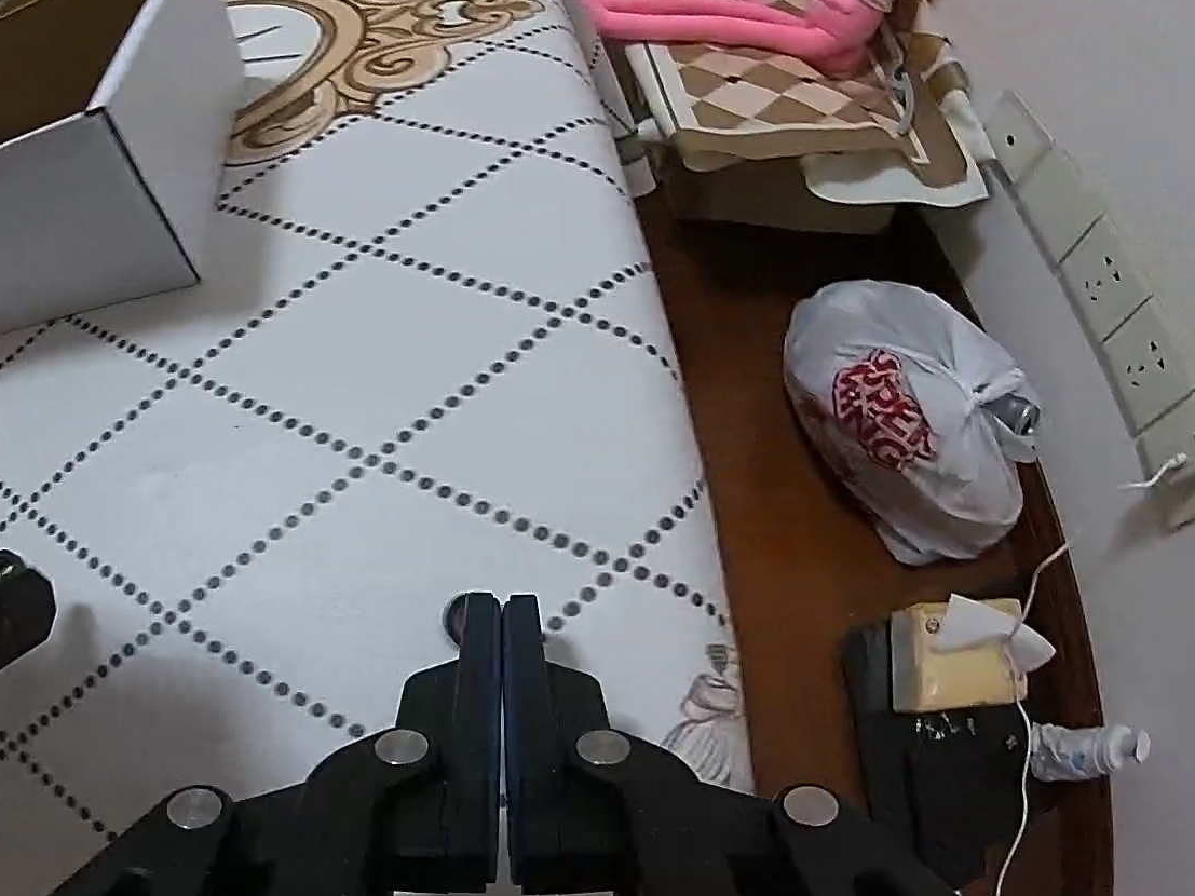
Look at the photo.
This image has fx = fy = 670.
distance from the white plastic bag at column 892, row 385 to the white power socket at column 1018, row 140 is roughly 0.336 metres
